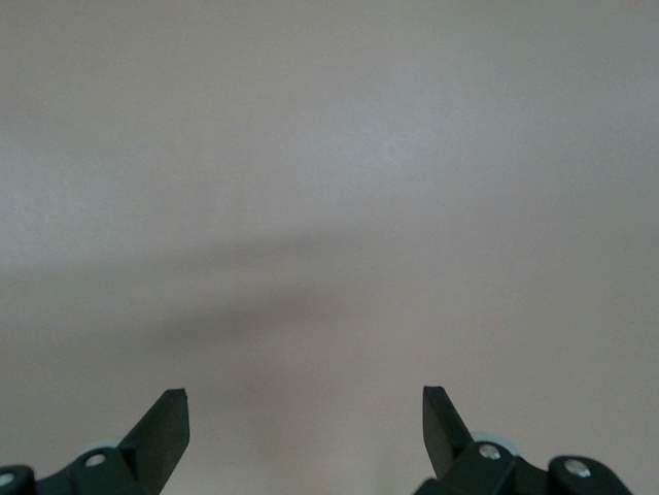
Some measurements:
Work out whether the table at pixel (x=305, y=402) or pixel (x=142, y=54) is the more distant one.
the table at pixel (x=305, y=402)
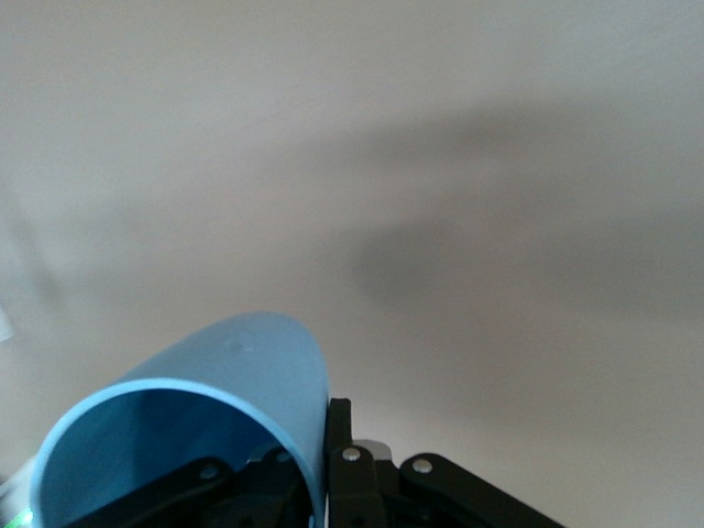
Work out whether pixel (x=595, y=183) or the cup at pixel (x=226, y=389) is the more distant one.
pixel (x=595, y=183)
